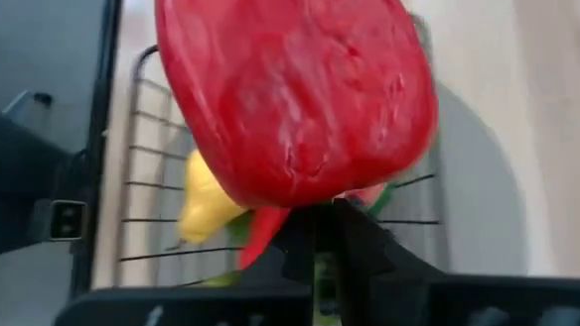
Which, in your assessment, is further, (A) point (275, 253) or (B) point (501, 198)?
(B) point (501, 198)

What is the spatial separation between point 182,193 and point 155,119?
103mm

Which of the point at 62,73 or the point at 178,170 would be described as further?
the point at 62,73

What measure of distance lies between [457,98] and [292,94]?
294 mm

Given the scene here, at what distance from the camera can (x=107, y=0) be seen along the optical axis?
44.6 centimetres

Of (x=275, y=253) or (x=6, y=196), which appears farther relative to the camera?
(x=6, y=196)

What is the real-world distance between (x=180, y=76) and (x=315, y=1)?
0.040m

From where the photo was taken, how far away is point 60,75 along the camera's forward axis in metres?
0.443

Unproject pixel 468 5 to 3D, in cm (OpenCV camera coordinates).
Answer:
(18.4, -16.3, 33.1)

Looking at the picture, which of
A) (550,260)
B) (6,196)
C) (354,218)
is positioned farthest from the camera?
(6,196)

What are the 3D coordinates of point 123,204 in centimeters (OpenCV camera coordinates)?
(-19.8, 5.0, 38.1)

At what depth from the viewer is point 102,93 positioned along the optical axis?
0.421 metres

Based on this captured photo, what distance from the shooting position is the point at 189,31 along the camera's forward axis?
79mm

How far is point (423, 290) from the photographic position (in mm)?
45

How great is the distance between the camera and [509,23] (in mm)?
319

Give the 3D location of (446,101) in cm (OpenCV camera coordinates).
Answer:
(15.5, -6.1, 32.0)

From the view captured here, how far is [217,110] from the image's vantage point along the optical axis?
7.9cm

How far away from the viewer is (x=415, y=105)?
0.276ft

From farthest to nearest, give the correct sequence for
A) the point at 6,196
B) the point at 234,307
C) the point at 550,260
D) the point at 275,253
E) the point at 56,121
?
the point at 56,121
the point at 6,196
the point at 550,260
the point at 275,253
the point at 234,307

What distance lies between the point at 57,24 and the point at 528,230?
2.087ft

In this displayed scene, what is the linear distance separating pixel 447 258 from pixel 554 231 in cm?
9.2

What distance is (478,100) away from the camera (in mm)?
314

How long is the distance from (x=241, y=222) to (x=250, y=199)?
22.9 cm
